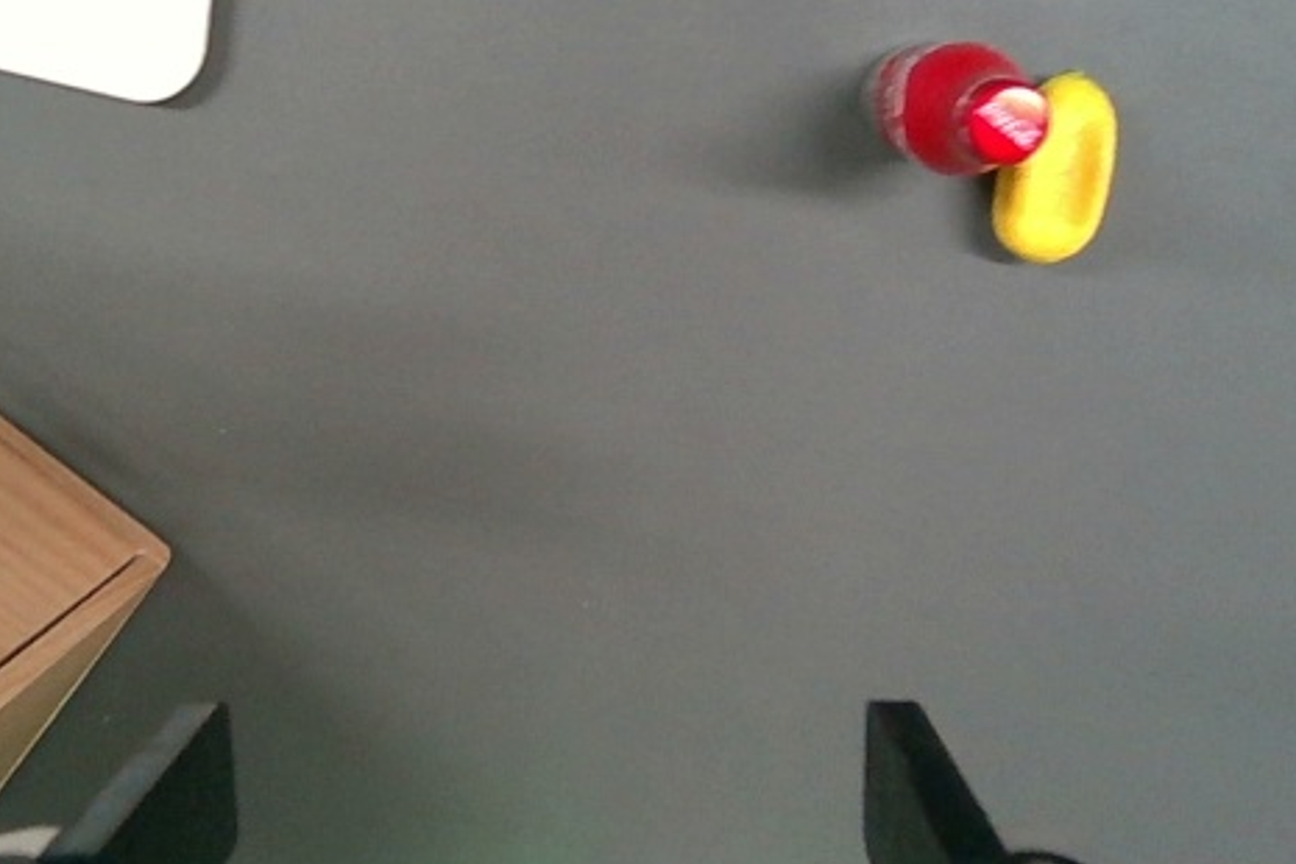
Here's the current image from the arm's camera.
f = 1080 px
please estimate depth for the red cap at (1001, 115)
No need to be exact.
Estimated at 14in.
